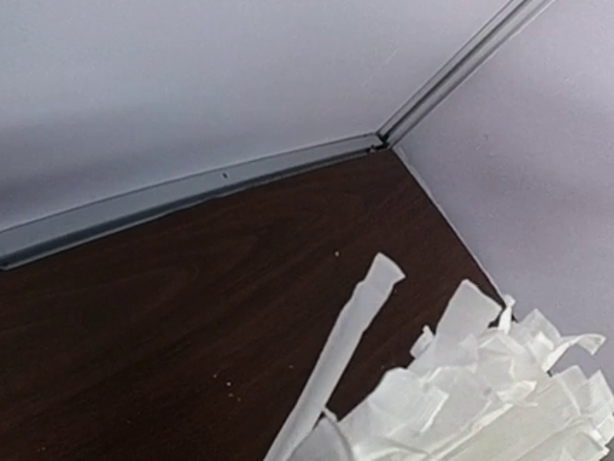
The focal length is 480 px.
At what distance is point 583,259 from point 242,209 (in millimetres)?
514

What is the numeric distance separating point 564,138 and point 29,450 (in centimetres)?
70.2

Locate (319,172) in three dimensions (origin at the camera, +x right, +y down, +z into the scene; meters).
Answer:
(0.014, -0.066, 0.549)

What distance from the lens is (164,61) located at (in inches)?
10.97

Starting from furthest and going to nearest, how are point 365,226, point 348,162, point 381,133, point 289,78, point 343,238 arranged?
point 381,133, point 348,162, point 365,226, point 343,238, point 289,78

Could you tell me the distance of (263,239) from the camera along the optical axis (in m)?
0.433

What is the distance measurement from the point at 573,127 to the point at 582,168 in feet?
0.195

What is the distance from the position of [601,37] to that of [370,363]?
21.01 inches

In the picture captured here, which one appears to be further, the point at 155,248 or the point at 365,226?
the point at 365,226

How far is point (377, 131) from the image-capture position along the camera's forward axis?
29.09 inches

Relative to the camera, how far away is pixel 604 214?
599mm

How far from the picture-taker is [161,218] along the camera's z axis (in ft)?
1.233

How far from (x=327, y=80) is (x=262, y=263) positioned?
0.635 ft

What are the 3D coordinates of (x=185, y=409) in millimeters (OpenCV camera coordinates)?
(-81, 119, 296)

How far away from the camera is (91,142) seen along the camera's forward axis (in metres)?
0.295

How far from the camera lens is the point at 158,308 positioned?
328 mm

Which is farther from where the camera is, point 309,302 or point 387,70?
point 387,70

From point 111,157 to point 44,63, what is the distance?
0.400 ft

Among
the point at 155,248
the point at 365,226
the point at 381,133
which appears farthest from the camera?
the point at 381,133

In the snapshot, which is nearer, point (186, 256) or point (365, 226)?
point (186, 256)

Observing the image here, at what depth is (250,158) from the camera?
1.643 feet

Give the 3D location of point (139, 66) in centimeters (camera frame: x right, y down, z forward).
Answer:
(-10.0, -10.0, 26.5)

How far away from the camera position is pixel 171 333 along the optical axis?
0.323m
